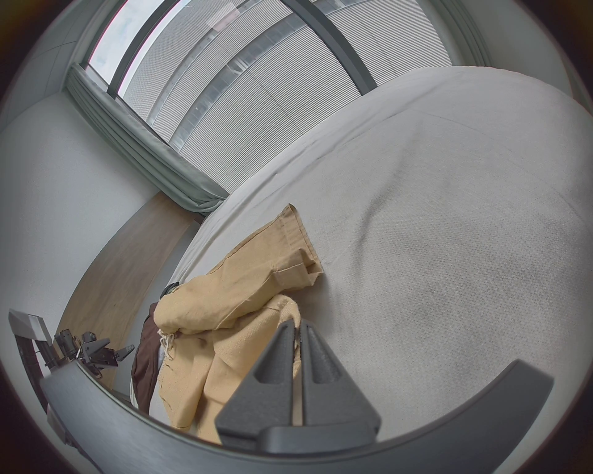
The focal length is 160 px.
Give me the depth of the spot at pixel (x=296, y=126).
Roughly 97.0 centimetres
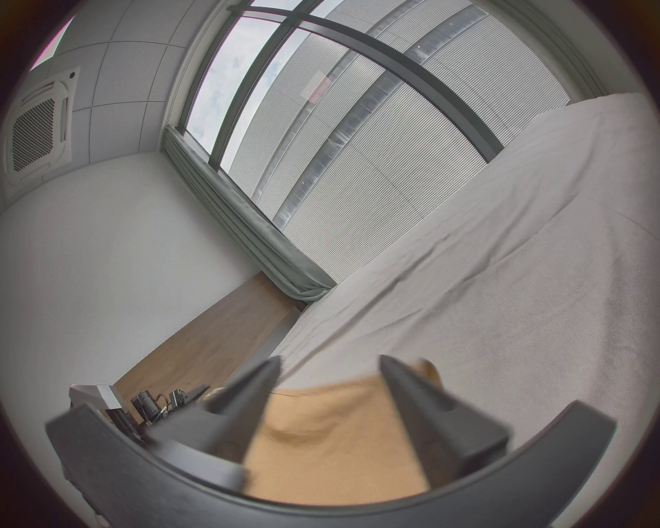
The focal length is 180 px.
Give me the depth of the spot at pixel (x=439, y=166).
Roughly 81.7 centimetres
